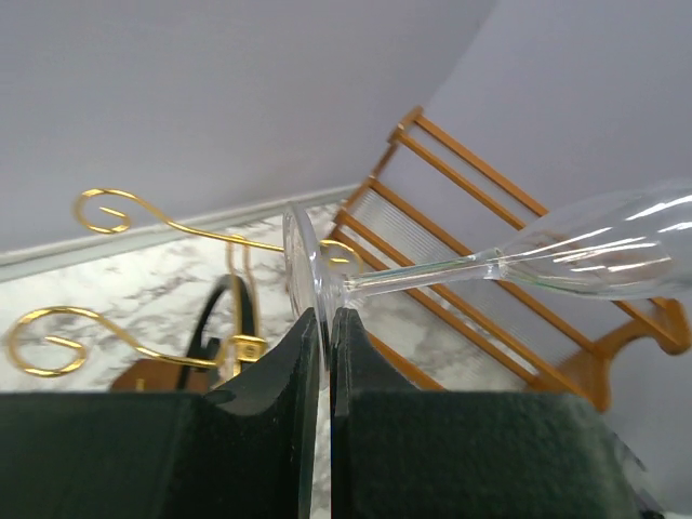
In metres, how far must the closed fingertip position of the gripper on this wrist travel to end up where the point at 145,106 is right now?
0.464

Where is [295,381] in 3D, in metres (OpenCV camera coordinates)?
(-0.011, 0.023, 0.086)

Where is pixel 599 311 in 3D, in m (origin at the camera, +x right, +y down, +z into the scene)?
(0.429, 0.080, 0.723)

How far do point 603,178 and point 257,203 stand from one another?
63.0 centimetres

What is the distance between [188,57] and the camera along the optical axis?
0.481 m

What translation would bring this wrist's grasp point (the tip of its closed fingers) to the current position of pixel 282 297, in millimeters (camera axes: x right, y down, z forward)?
(-101, 34, 532)

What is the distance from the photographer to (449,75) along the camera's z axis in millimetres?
881

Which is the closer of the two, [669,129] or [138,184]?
[138,184]

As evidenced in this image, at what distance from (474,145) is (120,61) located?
677 millimetres

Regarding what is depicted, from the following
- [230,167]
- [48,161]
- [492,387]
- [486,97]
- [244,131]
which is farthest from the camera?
[486,97]

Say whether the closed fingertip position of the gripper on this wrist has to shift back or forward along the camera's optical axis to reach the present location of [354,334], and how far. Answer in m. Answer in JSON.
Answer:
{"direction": "back", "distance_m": 0.035}

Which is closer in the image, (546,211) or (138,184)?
(138,184)

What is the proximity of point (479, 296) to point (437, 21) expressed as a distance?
50.3 cm

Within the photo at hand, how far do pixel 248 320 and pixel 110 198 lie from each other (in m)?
0.401

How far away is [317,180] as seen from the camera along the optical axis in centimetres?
87.9

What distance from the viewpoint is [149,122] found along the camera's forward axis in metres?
0.515

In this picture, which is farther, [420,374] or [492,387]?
[492,387]

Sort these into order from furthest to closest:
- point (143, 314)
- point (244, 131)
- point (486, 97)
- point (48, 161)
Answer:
1. point (486, 97)
2. point (244, 131)
3. point (143, 314)
4. point (48, 161)

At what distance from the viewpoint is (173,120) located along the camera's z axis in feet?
1.753

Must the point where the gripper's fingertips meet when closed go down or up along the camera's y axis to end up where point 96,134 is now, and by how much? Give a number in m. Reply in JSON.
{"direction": "up", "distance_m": 0.168}

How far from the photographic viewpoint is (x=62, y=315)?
0.508m

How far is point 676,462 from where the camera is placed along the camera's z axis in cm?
78.8

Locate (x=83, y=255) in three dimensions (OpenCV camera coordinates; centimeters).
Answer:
(-36.2, -1.3, 57.1)

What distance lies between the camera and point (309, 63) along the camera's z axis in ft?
1.994

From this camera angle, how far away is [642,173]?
709mm

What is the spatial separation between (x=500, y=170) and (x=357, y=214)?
0.327m

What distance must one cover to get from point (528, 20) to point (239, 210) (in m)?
0.626
